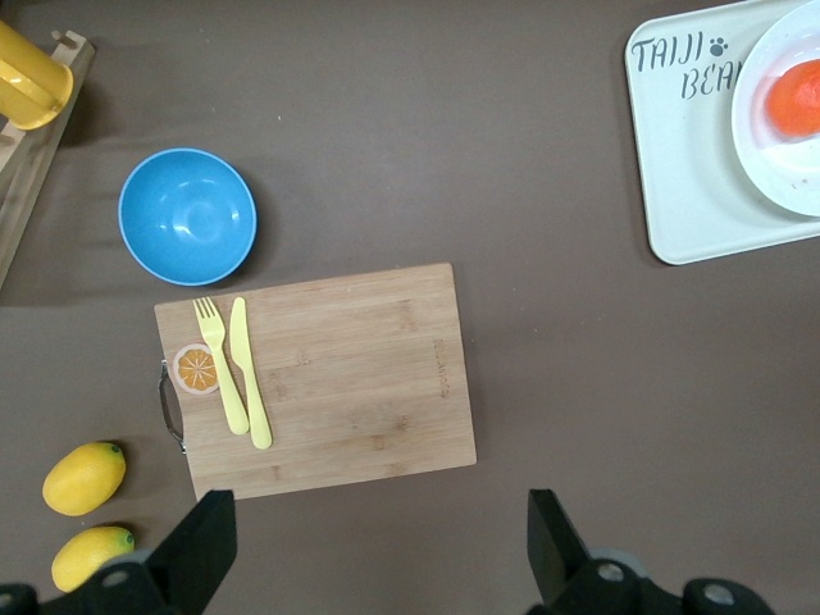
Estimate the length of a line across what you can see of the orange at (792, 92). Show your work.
Physical size ≈ 7.3 cm
Edge pixels: (792, 67), (792, 137)
Apparent size = 137 − 67 = 70 px
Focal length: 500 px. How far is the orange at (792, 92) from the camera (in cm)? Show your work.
Depth = focal length × physical size / apparent size = 500 × 7.3 / 70 = 52.1 cm
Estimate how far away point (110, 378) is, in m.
0.563
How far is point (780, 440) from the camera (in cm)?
60.7
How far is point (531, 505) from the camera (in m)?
0.143
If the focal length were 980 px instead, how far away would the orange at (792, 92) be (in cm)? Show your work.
Depth = focal length × physical size / apparent size = 980 × 7.3 / 70 = 102.2 cm
